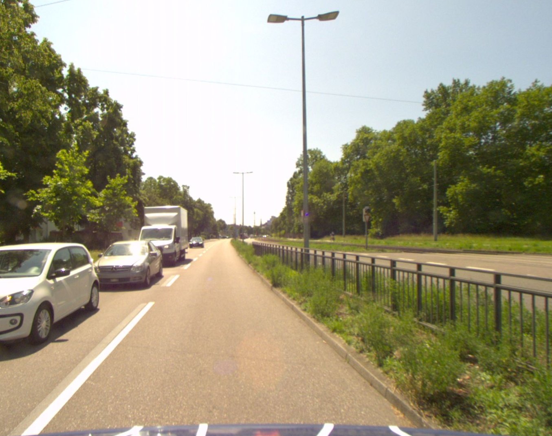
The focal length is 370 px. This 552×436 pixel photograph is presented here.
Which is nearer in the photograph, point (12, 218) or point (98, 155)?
point (12, 218)

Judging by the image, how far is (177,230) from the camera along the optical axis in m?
19.8

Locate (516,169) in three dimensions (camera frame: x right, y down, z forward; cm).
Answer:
(3060, -621, 5702)

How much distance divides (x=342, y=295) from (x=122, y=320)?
4523 millimetres

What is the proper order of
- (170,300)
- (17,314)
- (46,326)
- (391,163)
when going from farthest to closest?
(391,163) → (170,300) → (46,326) → (17,314)

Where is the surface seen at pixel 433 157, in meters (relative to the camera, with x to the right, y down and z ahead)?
(24.80, -9.72, 68.67)

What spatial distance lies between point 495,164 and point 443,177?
7420 mm

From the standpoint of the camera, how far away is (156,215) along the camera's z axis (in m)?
20.3

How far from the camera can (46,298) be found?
5025 mm

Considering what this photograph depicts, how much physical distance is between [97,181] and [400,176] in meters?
50.2

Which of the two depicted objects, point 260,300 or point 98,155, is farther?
point 98,155

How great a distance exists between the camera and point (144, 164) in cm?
4126

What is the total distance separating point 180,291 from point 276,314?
4.14m

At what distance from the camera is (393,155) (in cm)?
6678

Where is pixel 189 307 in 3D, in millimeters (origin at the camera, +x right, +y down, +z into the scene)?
(-2081, 2068, 8290)

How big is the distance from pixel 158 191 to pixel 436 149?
1924 inches

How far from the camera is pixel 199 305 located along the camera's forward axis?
8455mm

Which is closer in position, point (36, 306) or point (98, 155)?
point (36, 306)

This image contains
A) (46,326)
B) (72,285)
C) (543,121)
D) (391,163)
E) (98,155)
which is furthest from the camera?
(391,163)

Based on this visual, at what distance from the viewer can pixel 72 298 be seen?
5.93m

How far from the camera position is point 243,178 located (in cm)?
4320

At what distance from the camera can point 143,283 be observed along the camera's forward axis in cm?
1039

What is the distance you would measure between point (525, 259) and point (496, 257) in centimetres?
180
